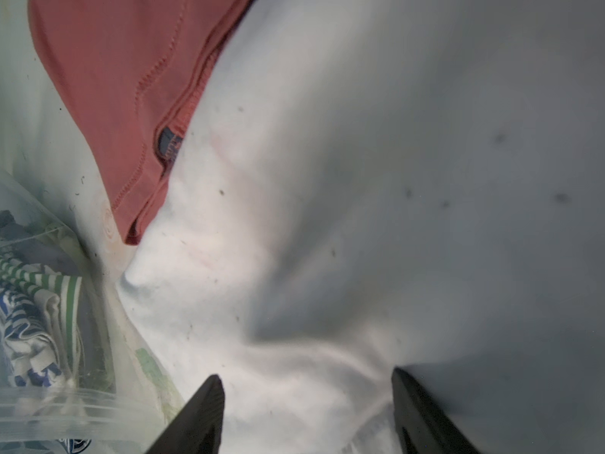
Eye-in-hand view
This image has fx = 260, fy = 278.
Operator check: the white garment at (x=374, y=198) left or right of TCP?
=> Right.
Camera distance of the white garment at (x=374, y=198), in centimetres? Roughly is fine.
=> 8 cm.
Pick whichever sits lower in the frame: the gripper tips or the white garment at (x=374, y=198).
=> The gripper tips.
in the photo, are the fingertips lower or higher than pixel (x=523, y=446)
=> Higher.
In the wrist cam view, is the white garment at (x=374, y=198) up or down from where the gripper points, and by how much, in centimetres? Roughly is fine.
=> Up by 6 cm.
